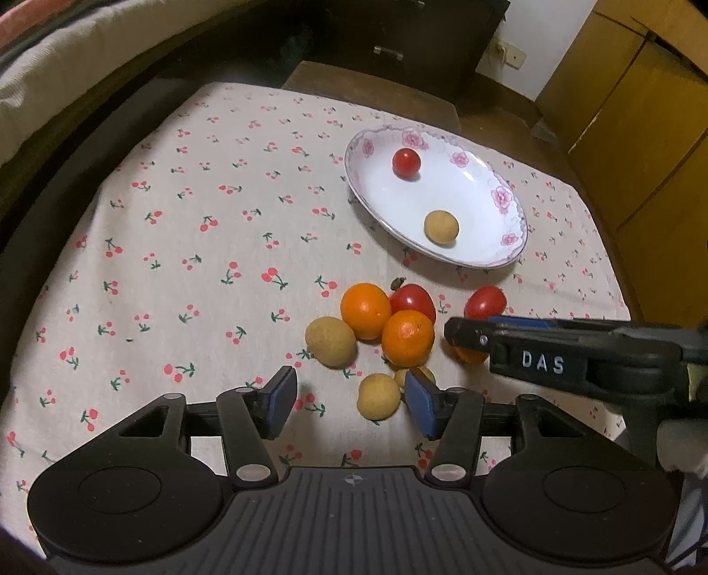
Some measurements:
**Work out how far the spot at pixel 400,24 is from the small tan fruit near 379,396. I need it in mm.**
They're about 1046 mm apart.

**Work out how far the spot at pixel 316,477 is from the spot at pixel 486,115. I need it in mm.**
They're about 1454 mm apart.

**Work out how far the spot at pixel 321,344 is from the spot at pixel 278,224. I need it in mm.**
They're about 110 mm apart.

